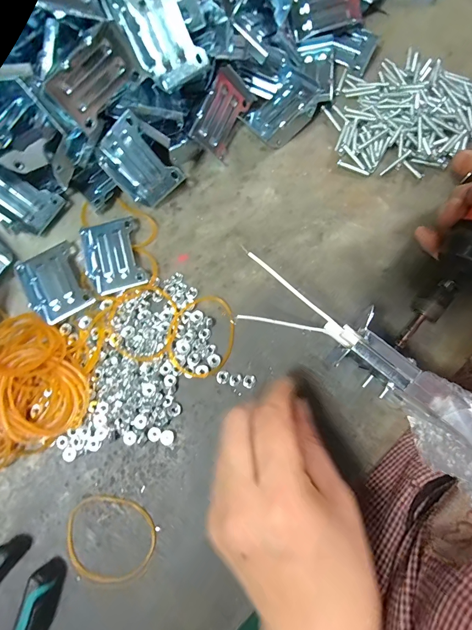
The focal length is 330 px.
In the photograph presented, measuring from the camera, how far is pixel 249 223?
26.5 centimetres

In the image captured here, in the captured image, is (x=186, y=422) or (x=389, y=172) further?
(x=389, y=172)

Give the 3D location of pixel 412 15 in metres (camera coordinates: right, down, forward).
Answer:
(0.161, -0.273, 0.306)

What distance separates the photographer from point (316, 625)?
141 millimetres

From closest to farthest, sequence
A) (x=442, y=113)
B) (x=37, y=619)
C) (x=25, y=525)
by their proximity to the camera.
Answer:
(x=37, y=619), (x=25, y=525), (x=442, y=113)

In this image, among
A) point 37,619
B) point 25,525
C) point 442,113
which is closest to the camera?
point 37,619

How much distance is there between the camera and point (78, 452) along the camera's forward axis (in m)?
0.227

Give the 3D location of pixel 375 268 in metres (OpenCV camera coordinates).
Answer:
(0.107, -0.036, 0.256)

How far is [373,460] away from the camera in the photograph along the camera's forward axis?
227 millimetres

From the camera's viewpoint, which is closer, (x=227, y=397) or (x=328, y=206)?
(x=227, y=397)

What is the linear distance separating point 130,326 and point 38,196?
0.126 meters

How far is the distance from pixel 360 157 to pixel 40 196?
0.836ft

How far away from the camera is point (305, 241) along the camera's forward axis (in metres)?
0.263

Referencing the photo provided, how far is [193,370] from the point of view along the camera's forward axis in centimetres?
23.7

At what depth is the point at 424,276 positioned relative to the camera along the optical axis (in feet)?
0.825

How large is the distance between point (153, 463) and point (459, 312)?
0.244 m

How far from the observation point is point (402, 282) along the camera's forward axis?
25.2 centimetres

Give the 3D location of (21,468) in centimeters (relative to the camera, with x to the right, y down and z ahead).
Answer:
(-14.7, 10.6, 23.0)

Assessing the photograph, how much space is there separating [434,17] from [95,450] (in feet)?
1.516

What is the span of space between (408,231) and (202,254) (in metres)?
0.162

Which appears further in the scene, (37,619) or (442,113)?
(442,113)

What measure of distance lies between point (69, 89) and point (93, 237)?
9.4 cm

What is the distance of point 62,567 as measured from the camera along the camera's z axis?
8.35 inches
